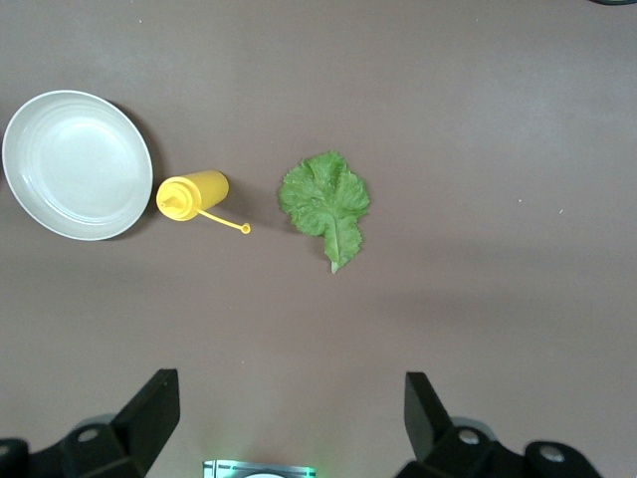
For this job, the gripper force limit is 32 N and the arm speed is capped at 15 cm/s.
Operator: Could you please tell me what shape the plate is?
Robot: Round.
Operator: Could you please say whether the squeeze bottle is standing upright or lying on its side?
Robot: Lying on its side.
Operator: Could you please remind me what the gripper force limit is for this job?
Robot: The gripper force limit for this job is 32 N.
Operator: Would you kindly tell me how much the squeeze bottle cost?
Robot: I'm sorry, but I can't tell its price from the photo.
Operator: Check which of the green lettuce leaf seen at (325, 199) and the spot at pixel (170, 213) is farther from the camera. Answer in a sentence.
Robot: The green lettuce leaf seen at (325, 199) is the more distant one.
